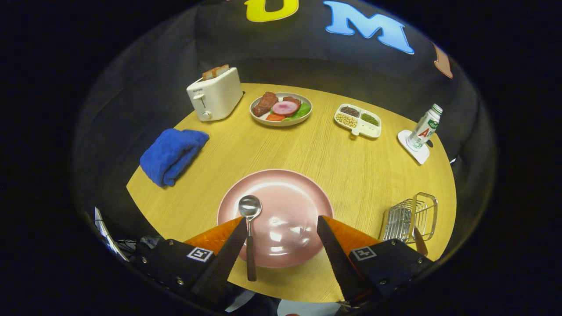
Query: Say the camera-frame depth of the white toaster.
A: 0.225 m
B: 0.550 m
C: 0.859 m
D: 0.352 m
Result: D
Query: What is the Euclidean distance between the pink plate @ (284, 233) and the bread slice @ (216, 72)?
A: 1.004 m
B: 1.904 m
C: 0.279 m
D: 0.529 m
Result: D
